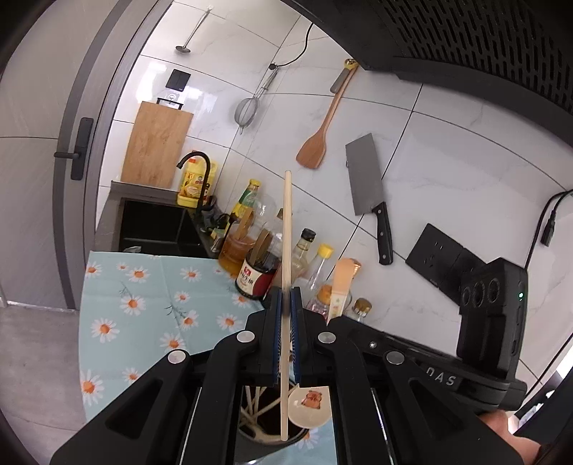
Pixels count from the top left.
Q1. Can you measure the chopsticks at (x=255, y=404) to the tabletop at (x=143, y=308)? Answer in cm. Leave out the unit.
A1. 33.0

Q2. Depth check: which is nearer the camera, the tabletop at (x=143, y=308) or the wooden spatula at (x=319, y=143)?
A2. tabletop

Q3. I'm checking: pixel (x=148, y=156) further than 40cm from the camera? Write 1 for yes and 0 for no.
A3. 1

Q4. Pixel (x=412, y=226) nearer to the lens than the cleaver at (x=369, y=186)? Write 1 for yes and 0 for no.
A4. 1

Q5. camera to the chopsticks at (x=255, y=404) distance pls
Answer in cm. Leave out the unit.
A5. 21.2

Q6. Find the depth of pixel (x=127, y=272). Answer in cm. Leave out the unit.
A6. 44.6

